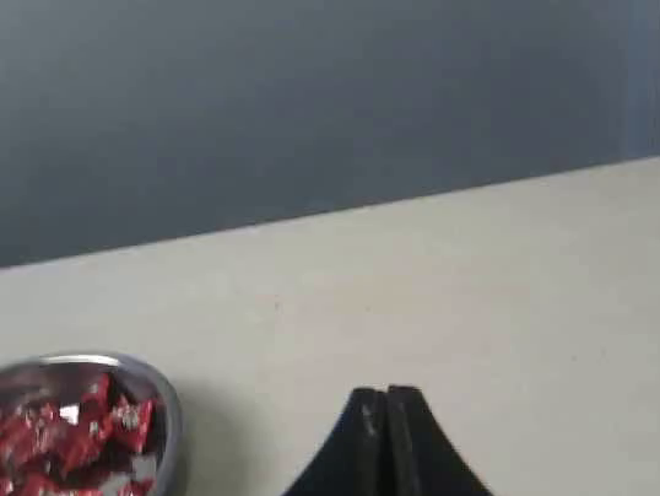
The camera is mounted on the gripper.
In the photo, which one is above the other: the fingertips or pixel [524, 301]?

pixel [524, 301]

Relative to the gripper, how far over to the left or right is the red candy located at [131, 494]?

14.8 centimetres left

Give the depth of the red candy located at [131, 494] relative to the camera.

35.5 centimetres

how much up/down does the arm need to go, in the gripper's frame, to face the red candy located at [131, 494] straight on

17.4 centimetres down

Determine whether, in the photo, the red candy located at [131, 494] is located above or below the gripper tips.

below

